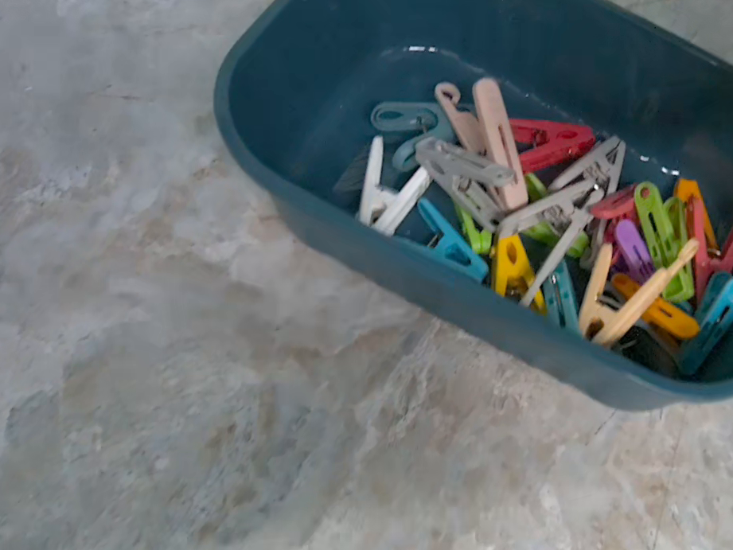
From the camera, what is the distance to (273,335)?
254 mm

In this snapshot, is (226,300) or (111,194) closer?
(226,300)

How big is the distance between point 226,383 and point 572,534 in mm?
157

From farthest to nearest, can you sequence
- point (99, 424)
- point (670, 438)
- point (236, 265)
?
point (236, 265), point (99, 424), point (670, 438)

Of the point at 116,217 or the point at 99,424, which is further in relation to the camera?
the point at 116,217

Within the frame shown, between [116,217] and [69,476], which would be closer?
[69,476]

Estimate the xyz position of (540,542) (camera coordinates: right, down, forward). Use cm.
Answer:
(7.1, 10.4, 20.6)

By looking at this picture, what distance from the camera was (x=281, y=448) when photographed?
23.3cm

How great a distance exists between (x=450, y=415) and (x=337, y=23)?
0.594 ft

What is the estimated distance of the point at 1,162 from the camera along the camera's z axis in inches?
11.84

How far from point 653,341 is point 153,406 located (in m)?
0.218

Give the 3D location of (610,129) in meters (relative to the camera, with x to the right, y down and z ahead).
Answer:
(0.137, -0.078, 0.283)

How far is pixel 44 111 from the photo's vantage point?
12.31 inches

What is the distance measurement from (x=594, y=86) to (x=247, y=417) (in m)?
0.231

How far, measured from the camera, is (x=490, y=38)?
0.967 feet

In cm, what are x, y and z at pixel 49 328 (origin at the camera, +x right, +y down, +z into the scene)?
(-12.5, 2.2, 26.3)

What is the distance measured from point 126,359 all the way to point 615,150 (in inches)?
9.78

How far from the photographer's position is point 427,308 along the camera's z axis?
245mm

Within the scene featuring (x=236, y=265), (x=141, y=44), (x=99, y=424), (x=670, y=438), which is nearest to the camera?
(x=670, y=438)

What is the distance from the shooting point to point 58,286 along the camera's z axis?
0.890ft

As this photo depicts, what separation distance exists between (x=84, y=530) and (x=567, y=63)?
29.0 cm

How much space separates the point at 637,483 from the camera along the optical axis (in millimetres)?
211

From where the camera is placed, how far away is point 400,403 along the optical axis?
236 mm
